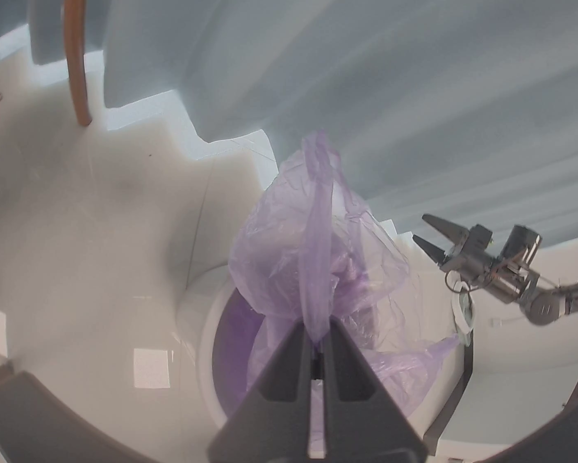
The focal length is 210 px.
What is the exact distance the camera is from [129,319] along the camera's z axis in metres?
0.289

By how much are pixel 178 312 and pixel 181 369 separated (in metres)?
0.103

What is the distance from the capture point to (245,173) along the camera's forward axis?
1.539ft

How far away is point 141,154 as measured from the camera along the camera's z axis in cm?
33.2

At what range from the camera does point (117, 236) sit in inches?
11.69

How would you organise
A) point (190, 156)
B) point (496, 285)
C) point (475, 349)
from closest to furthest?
1. point (496, 285)
2. point (190, 156)
3. point (475, 349)

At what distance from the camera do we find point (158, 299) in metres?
0.324

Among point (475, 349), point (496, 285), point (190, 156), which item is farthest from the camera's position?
point (475, 349)

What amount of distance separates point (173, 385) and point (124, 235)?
26.4 cm

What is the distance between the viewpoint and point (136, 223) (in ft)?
1.048

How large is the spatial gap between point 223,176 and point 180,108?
0.577 feet

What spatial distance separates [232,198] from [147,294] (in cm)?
24.1

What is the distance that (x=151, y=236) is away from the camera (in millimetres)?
332

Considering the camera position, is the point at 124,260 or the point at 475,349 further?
the point at 475,349

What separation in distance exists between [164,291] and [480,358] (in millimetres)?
2412

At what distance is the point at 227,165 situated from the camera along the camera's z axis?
1.456 feet

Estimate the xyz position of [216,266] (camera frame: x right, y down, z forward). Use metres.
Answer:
(-0.137, 0.067, 0.397)

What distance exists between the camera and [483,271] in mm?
255

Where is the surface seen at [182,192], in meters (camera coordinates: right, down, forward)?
(-0.200, -0.068, 0.376)

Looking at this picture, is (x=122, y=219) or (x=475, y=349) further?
(x=475, y=349)

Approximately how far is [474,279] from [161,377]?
0.543 m

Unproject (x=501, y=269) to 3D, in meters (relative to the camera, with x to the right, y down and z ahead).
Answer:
(0.323, 0.069, 0.232)
